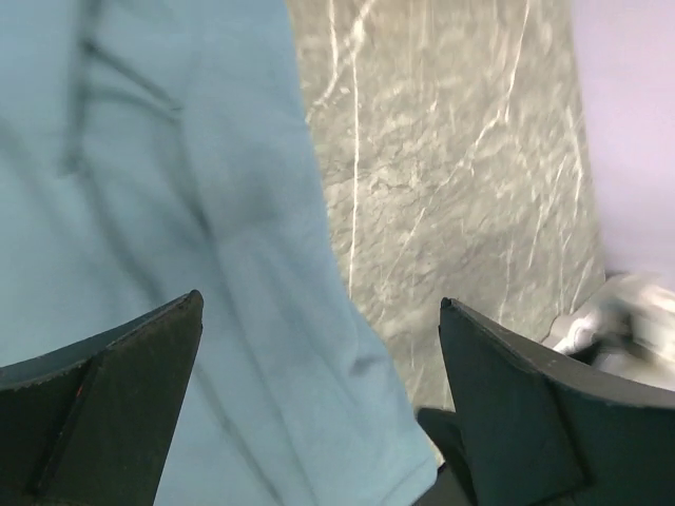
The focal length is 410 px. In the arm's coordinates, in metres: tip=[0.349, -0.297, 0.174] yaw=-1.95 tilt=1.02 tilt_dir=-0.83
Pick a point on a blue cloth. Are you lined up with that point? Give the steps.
Blue cloth: at (160, 178)
Going straight down, the gripper lands at: (193, 279)
Offset right in the image: about -0.021 m
Offset up in the image: about 0.066 m
Image right, in the arm's axes = (cos(yaw), sin(yaw)) = (cos(-1.95), sin(-1.95)) = (-0.370, -0.929)
Image up, in the arm's axes = (-sin(yaw), cos(yaw)) = (0.929, -0.370)
Move = offset right * image right + offset up * image up = -0.021 * (-0.370, -0.929) + 0.066 * (0.929, -0.370) = (0.069, -0.005) m
New position = tip + move = (0.349, -0.297) + (0.069, -0.005) = (0.418, -0.302) m
Length of the move = sqrt(0.069^2 + (-0.005)^2) = 0.069 m
Lined up (within 0.02 m)? 0.069 >= 0.02, so no
